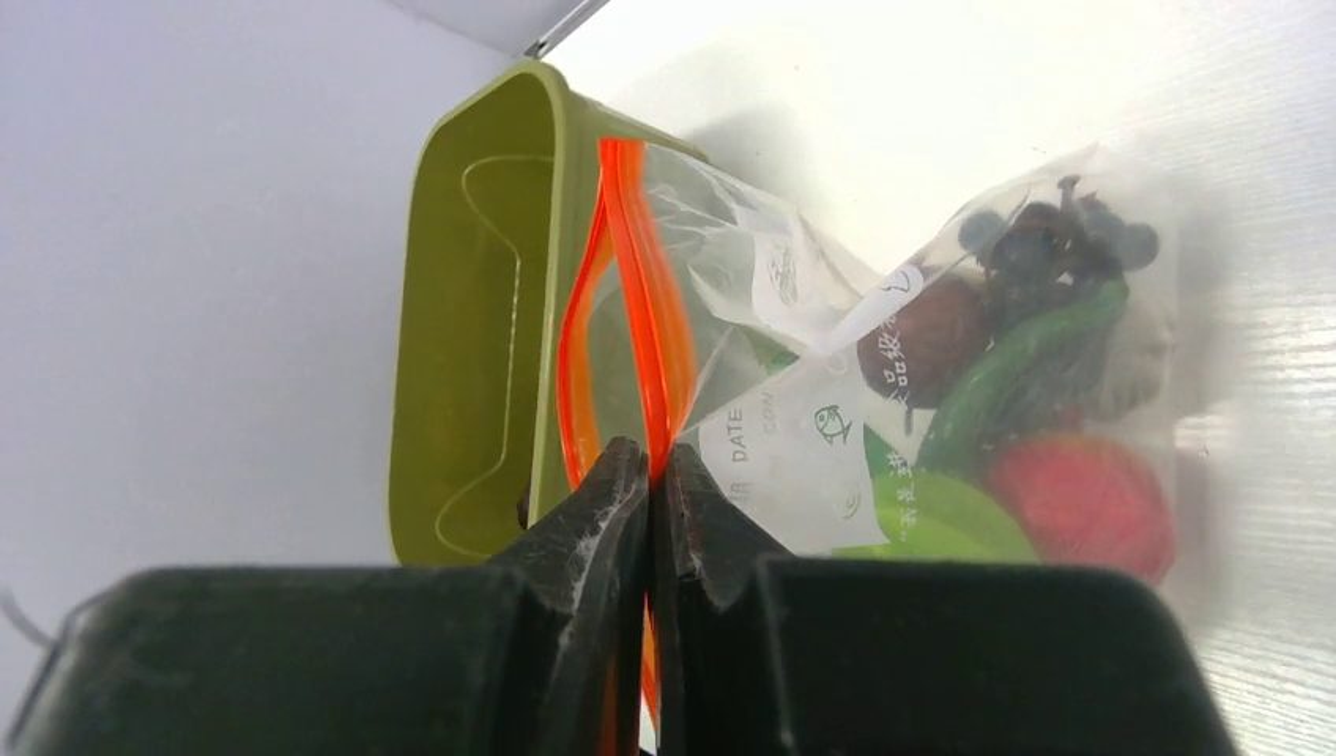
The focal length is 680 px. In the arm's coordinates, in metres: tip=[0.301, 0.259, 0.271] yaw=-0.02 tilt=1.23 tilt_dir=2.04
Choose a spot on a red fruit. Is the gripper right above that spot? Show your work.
Red fruit: pixel (1073, 484)
Spot straight below the gripper: (1092, 458)
Gap right in the picture ≈ -0.006 m
Gap up in the picture ≈ -0.011 m
Picture right, in the arm's axes = (cos(yaw), sin(yaw)) = (cos(-0.02), sin(-0.02)) = (1.000, -0.020)
Picture up, in the arm's axes = (-sin(yaw), cos(yaw)) = (0.020, 1.000)
Move = gap right × picture right + gap up × picture up = -0.006 × (1.000, -0.020) + (-0.011) × (0.020, 1.000) = (-0.006, -0.011) m
New position = tip + move = (0.301, 0.259) + (-0.006, -0.011) = (0.295, 0.248) m
Length of the move = √((-0.006)² + (-0.011)²) = 0.013 m
Lined up (within 0.02 m)? 0.013 < 0.02, so yes
